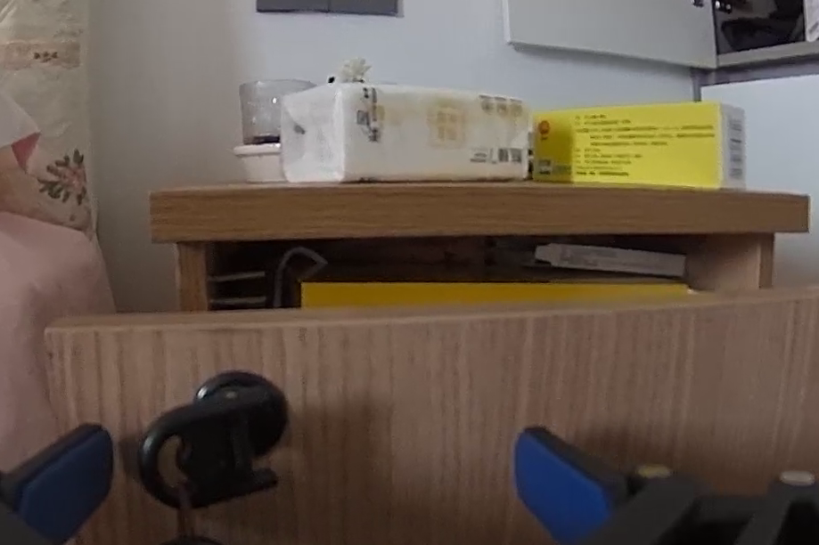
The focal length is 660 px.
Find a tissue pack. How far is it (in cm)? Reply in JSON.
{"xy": [405, 133], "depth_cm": 36.6}
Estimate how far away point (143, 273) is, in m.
0.75
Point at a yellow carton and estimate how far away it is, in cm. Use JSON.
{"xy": [637, 143], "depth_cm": 38.9}
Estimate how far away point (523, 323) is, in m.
0.16
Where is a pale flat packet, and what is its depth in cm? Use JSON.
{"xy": [610, 259], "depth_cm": 42.0}
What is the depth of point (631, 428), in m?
0.16
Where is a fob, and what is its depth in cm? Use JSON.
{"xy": [218, 453], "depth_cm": 14.0}
